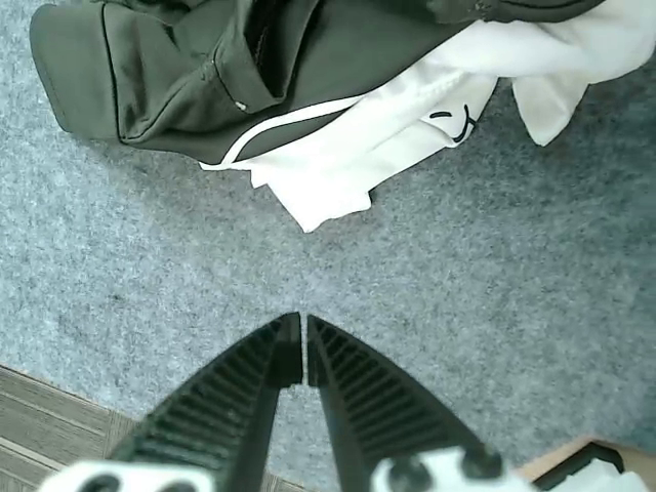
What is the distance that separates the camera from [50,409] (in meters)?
1.19

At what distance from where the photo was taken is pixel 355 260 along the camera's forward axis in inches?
9.80

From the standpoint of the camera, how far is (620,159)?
212 millimetres

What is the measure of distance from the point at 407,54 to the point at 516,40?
0.132 ft

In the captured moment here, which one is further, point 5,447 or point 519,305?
point 5,447

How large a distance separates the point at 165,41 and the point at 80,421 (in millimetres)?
1239

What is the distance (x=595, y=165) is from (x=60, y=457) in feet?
4.64

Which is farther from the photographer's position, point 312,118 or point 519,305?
point 519,305

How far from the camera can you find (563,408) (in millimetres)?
235

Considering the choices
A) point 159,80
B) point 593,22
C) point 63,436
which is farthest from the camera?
point 63,436

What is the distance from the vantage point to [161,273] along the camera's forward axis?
278mm

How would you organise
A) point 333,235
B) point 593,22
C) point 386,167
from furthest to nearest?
point 333,235
point 386,167
point 593,22

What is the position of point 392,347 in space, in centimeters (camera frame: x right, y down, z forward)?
(3.6, 5.5, 25.2)

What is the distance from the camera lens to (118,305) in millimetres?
289

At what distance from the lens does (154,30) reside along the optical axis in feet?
0.67

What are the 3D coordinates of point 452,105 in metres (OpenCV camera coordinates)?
(0.056, -0.063, 0.205)

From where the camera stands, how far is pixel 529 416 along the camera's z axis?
24.0 cm

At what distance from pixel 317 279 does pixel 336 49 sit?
0.390 feet

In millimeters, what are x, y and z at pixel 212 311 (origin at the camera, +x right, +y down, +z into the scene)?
(-67, 38, 274)

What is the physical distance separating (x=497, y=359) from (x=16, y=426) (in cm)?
139.8

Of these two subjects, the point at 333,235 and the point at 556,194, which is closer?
the point at 556,194

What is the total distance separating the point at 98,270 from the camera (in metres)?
0.29
